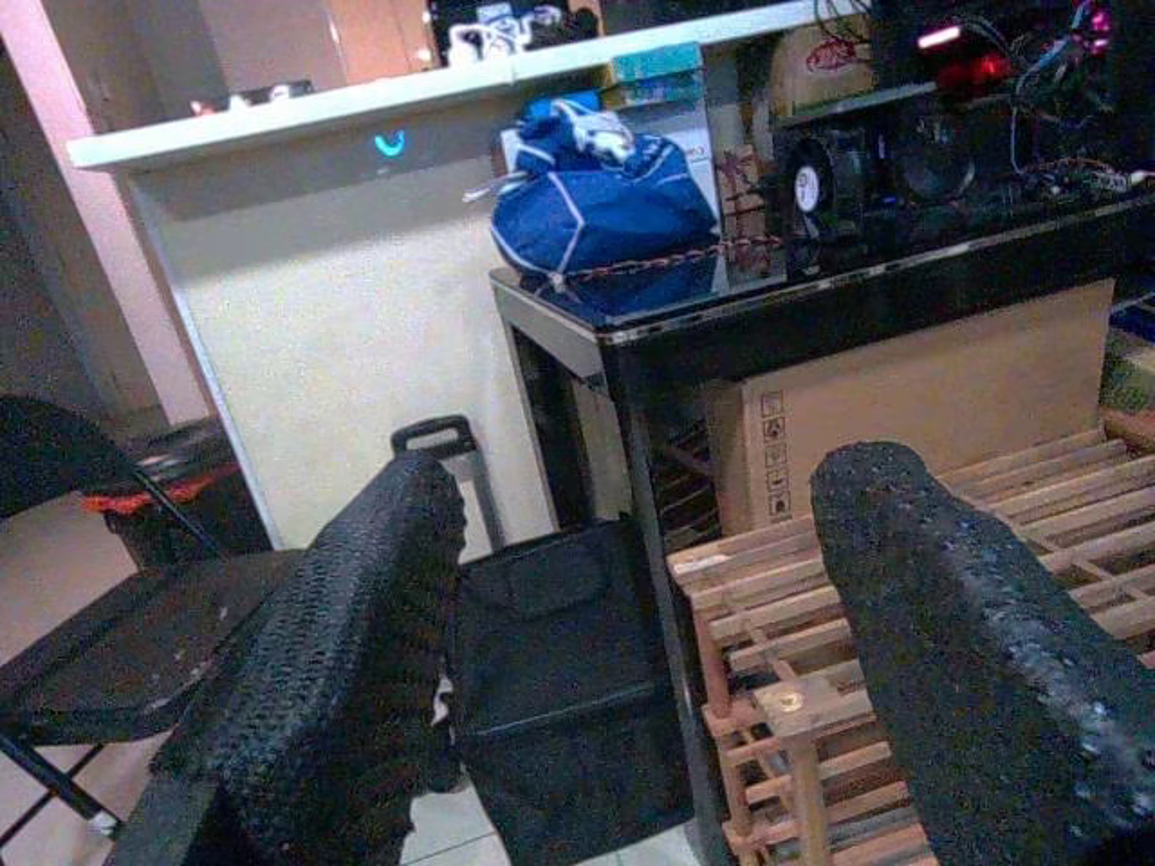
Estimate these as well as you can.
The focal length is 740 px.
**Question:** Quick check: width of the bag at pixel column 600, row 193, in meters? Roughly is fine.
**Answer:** 0.27

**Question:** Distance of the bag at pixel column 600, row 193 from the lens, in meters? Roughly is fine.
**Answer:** 0.96

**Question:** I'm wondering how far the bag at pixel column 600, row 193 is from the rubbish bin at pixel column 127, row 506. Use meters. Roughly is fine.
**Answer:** 1.06

